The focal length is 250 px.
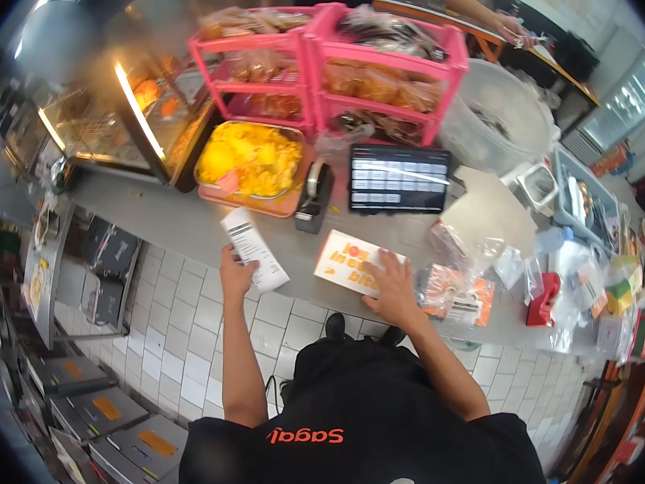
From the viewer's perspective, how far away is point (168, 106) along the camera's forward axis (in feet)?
1.705

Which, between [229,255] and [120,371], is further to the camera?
[120,371]

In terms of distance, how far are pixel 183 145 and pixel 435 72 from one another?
24.36 inches

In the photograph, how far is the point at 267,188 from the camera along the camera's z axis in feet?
1.891

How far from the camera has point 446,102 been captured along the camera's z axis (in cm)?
39.2

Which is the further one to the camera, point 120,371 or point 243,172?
point 120,371

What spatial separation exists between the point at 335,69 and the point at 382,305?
0.492 metres

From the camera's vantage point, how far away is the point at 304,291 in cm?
58.7

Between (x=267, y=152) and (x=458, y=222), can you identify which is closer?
(x=458, y=222)

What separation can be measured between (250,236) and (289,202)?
0.132 m

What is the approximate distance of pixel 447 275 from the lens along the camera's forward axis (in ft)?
1.624

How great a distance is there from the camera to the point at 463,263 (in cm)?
47.2

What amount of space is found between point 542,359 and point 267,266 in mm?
2018

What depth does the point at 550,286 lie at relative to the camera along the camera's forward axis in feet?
1.468

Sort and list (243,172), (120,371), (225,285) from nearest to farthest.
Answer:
1. (225,285)
2. (243,172)
3. (120,371)

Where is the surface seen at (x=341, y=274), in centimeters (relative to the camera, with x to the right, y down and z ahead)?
(4.0, 7.0, 53.1)

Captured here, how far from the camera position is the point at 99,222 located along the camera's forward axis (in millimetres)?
1002

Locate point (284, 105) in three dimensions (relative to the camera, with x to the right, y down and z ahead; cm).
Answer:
(-11.3, -39.4, 63.9)

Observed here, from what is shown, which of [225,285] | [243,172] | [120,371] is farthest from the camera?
[120,371]

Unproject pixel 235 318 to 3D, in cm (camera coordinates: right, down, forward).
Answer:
(-17.2, 15.1, 45.4)

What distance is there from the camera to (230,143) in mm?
591

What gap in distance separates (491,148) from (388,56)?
357 millimetres

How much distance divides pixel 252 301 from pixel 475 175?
132.3 cm
